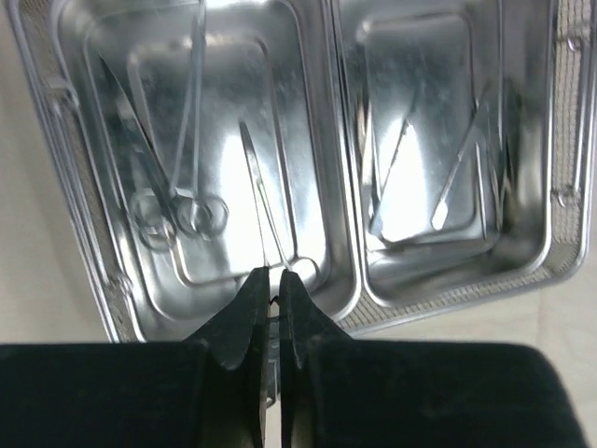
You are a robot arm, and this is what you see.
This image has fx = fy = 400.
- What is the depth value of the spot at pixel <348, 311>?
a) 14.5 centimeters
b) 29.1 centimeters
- b) 29.1 centimeters
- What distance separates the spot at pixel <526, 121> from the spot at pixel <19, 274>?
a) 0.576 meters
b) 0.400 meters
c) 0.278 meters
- b) 0.400 meters
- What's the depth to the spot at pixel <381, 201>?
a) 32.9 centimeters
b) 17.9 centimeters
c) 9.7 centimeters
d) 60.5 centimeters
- a) 32.9 centimeters
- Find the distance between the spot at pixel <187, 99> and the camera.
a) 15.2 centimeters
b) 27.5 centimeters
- b) 27.5 centimeters
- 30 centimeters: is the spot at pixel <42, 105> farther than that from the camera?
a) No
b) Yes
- a) No
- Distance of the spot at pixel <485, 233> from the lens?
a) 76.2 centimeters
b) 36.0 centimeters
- b) 36.0 centimeters
